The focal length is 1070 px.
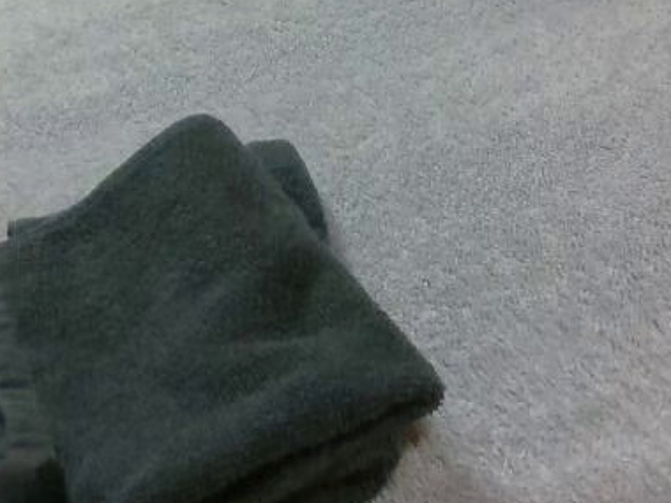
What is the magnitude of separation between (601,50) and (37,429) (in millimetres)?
292

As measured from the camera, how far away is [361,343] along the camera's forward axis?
343 millimetres

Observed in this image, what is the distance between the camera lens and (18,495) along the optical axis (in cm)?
9.1

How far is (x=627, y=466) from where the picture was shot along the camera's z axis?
1.133ft

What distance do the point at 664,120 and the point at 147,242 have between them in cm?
21.6

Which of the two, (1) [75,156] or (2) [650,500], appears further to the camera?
(1) [75,156]

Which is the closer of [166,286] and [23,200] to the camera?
[166,286]

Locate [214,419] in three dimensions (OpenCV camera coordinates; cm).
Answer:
(-3.7, 5.1, 32.8)

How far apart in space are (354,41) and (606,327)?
199 mm

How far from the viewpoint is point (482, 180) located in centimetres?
43.8

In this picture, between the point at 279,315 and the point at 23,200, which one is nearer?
the point at 279,315

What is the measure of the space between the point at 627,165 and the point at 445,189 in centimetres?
7.3

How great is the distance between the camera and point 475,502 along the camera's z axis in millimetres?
345

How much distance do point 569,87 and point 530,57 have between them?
0.027 m

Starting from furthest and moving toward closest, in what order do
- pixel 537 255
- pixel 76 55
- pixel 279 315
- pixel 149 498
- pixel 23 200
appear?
pixel 76 55 > pixel 23 200 > pixel 537 255 > pixel 279 315 > pixel 149 498

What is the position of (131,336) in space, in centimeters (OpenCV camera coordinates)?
(-6.9, 2.9, 36.7)

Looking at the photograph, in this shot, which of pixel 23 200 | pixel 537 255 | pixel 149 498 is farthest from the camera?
pixel 23 200

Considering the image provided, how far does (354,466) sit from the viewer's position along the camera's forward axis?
338 millimetres

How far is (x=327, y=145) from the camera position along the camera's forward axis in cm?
46.5

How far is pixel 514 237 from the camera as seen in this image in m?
0.416

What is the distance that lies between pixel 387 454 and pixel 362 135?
0.165m

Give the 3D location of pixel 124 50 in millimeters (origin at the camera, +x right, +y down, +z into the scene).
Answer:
(-104, -99, 531)

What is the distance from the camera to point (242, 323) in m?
0.356
